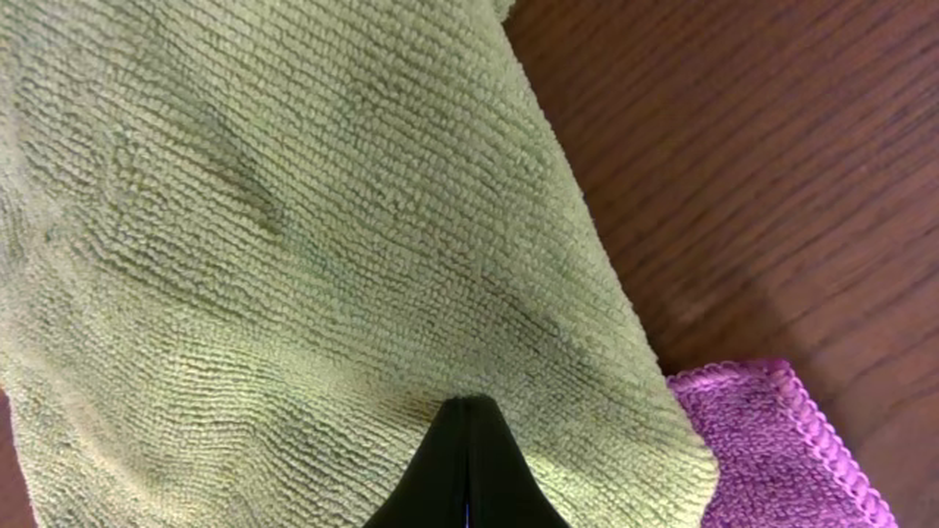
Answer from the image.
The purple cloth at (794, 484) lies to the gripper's right.
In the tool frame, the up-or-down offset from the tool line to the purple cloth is 1.0 cm down.
